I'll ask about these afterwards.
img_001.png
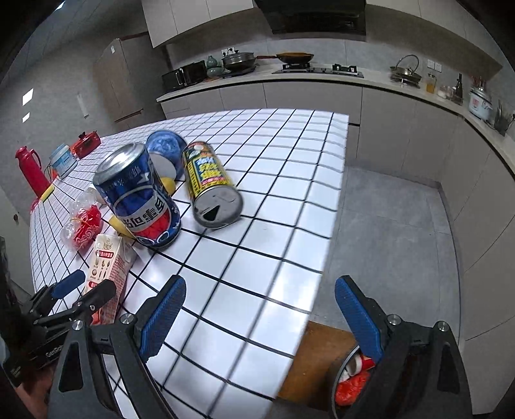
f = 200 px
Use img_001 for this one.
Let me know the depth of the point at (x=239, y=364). 4.8 inches.
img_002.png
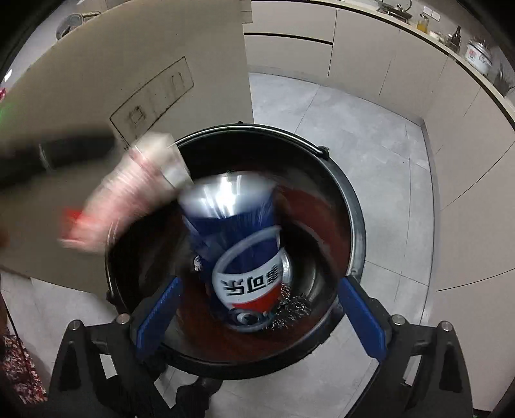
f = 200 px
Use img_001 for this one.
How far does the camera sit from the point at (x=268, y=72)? 53.3 inches.
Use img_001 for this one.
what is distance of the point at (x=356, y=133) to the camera 52.2 inches.
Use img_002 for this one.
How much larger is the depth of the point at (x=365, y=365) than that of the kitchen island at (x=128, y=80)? 16.1 inches.
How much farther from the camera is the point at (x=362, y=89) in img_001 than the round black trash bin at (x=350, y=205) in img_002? 34.3 inches.
